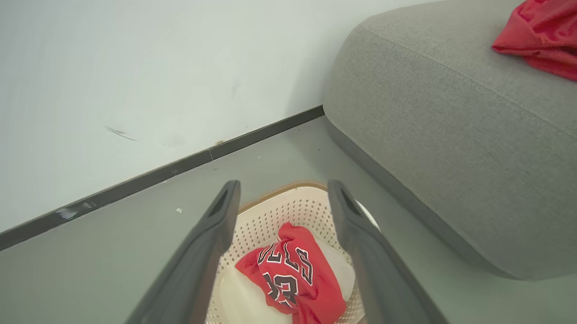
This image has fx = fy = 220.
(1) nearer the camera? the surface at <295, 204> or the surface at <203, 204>
Solution: The surface at <295, 204>
(2) From the surface at <120, 254>, how far is the surface at <127, 286>?
Solution: 74 mm
(3) Depth reading at the surface at <120, 254>?
Solution: 447 mm
(4) Is it the surface at <142, 193> or the surface at <271, 31> that's farther from the camera?
Solution: The surface at <142, 193>
(5) Measure the straight-line distance from the surface at <295, 204> to the surface at <203, 204>.
Solution: 242 mm
(6) Can you estimate how far the surface at <142, 193> is from the surface at <271, 31>?
Solution: 492 mm
(7) distance from camera to the surface at <127, 286>?
Solution: 408 mm
